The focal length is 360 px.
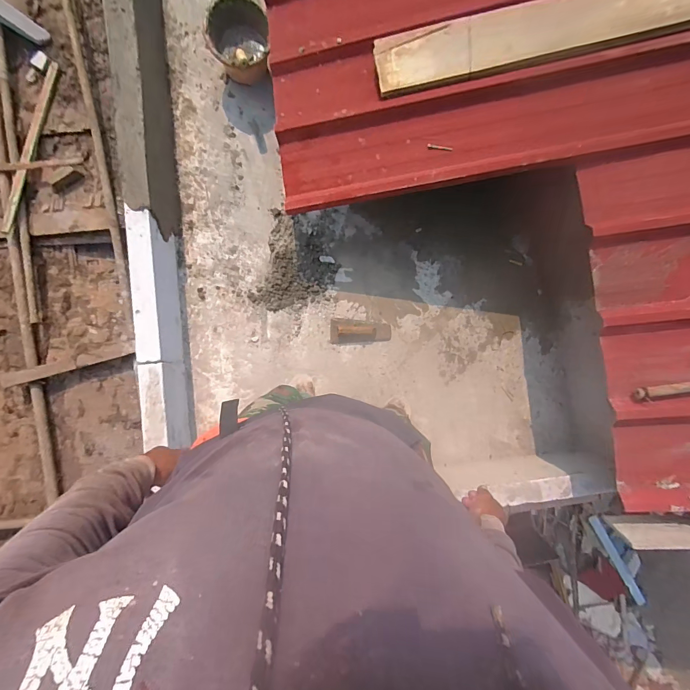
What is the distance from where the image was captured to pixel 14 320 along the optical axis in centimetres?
181.3

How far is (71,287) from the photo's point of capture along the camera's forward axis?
73.93 inches

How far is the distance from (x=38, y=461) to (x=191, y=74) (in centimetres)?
193.4

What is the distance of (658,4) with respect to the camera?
953 millimetres

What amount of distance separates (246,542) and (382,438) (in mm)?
206

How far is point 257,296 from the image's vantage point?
4.639ft

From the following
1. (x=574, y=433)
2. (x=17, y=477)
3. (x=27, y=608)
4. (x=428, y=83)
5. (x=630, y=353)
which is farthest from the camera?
(x=17, y=477)

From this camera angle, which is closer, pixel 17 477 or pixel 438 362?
pixel 438 362

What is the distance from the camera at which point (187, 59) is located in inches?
56.96

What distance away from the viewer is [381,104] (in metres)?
1.137

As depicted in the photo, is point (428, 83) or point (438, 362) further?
point (438, 362)

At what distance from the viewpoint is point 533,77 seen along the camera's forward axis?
1.029m

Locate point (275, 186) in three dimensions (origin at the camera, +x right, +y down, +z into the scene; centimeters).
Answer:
(-28.0, -63.7, 146.3)

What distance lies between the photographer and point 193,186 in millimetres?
1429

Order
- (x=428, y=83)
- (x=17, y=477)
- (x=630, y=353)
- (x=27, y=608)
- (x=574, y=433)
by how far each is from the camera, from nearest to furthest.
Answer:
(x=27, y=608) → (x=630, y=353) → (x=428, y=83) → (x=574, y=433) → (x=17, y=477)

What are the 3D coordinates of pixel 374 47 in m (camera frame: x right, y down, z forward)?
(0.092, -0.917, 1.125)

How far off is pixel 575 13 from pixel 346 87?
651 millimetres

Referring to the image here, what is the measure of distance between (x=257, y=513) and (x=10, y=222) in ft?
7.637

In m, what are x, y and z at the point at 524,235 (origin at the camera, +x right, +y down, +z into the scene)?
(0.726, -0.442, 1.478)

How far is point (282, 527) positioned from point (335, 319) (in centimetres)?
122.8

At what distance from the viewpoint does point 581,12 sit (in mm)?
993

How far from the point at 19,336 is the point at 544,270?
247.2 centimetres

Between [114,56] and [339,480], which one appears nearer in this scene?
[339,480]
